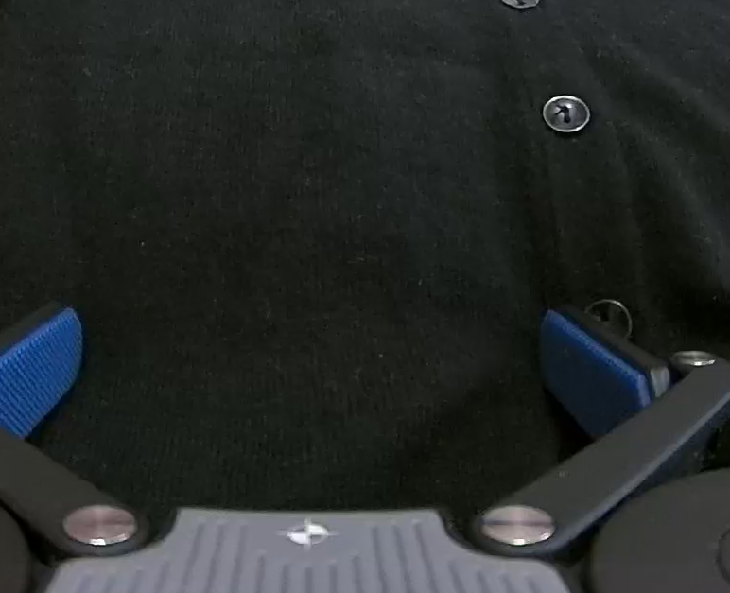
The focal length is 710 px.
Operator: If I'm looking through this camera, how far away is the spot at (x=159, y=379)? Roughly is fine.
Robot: Depth: 13 centimetres.
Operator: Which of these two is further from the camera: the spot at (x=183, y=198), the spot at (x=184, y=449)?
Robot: The spot at (x=183, y=198) is the farther one.
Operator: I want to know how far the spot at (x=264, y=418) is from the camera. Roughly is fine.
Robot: The camera is 13 centimetres from the spot at (x=264, y=418).
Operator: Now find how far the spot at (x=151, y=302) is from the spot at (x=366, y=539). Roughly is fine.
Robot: Just about 9 centimetres.
